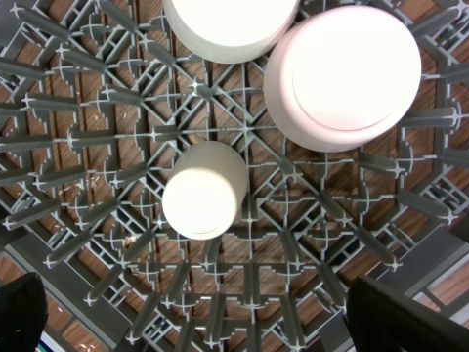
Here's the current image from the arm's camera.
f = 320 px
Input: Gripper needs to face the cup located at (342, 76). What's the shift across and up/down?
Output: Right by 10.4 centimetres, then up by 4.1 centimetres.
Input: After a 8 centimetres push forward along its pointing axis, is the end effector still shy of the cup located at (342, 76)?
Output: Yes.
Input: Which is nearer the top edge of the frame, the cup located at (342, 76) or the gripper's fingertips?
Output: The cup located at (342, 76).
